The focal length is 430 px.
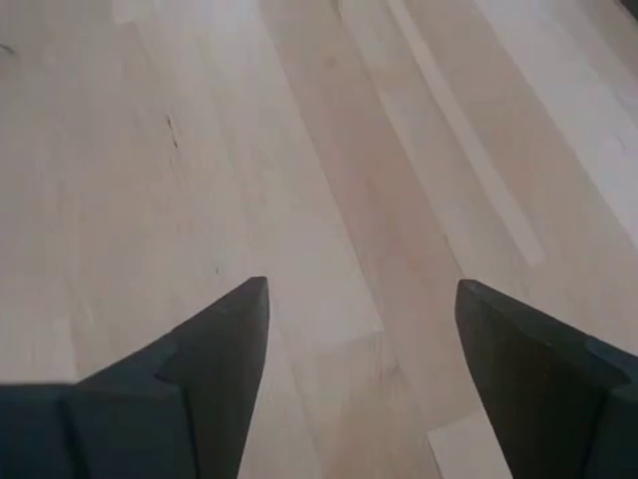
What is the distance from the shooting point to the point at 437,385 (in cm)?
19.4

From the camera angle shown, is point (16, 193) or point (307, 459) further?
point (16, 193)

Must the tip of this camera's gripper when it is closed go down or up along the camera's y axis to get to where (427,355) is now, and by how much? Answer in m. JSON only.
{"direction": "down", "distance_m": 0.036}

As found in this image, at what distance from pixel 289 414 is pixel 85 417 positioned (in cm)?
16.3

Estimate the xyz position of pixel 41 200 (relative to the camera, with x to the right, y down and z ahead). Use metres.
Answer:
(-0.147, -0.021, 0.229)

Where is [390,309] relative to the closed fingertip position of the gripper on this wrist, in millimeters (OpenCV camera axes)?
(22, 15, 99)

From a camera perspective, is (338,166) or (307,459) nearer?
(307,459)

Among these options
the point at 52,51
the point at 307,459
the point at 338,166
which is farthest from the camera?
the point at 52,51

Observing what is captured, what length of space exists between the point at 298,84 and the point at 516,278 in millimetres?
166

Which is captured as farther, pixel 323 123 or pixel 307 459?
pixel 323 123

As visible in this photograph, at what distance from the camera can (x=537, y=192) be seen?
23.6 centimetres

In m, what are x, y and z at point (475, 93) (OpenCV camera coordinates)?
(0.096, -0.089, 0.263)

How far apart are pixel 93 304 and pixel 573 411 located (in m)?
0.205

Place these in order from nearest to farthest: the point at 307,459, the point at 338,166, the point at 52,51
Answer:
the point at 307,459
the point at 338,166
the point at 52,51

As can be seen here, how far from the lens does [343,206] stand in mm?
230

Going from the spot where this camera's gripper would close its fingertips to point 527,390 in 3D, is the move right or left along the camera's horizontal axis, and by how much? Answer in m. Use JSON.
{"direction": "right", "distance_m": 0.025}

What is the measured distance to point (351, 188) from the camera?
23.5 cm

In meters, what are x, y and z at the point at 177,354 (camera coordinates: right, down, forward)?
(-0.022, 0.018, 0.067)

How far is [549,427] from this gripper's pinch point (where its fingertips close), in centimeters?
4.9

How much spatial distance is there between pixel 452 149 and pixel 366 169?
0.052 meters

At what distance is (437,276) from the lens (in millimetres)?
215

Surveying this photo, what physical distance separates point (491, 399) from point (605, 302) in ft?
0.534

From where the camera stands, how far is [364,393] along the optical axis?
0.193m

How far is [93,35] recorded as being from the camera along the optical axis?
277 millimetres

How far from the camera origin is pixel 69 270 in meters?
0.213

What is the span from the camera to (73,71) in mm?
264

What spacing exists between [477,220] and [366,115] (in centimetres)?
8.9
